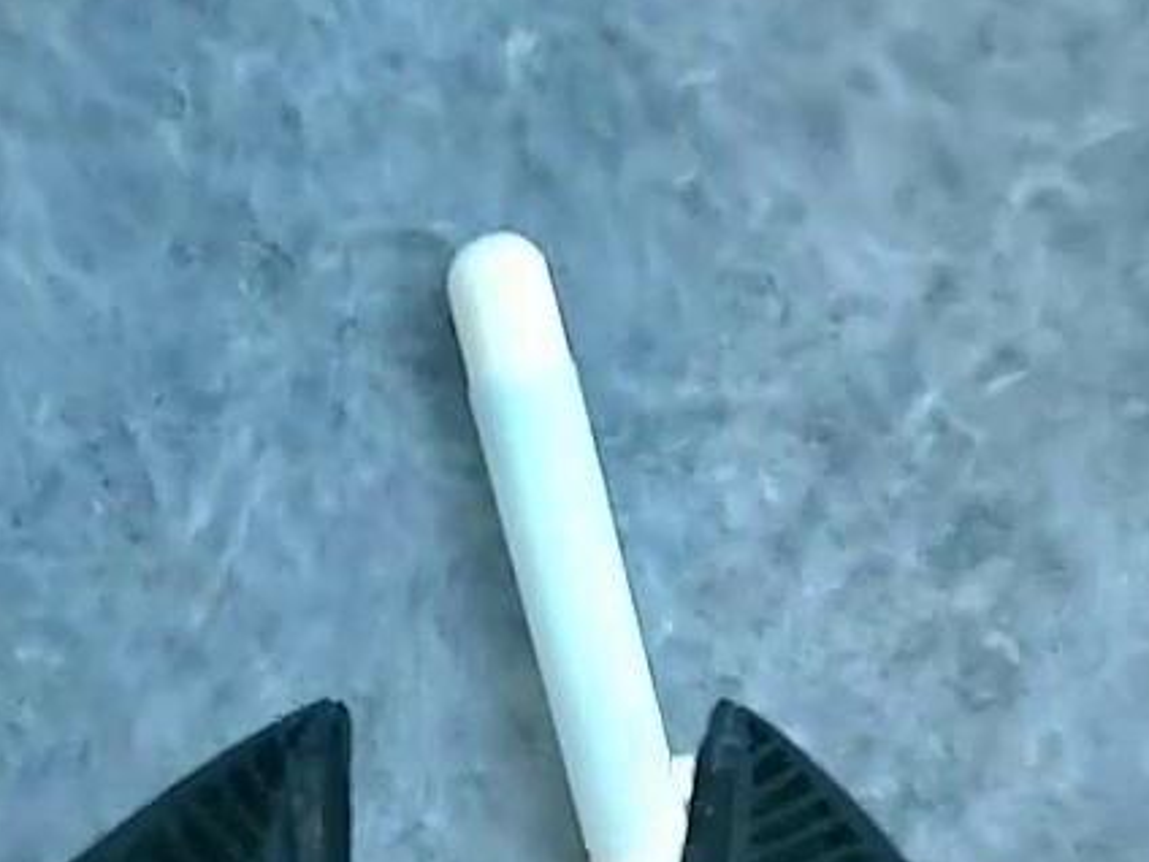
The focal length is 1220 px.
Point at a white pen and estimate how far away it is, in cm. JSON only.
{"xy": [562, 557], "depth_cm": 13.1}
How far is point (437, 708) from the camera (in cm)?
14.4
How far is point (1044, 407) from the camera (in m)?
0.136
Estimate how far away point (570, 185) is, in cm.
13.1
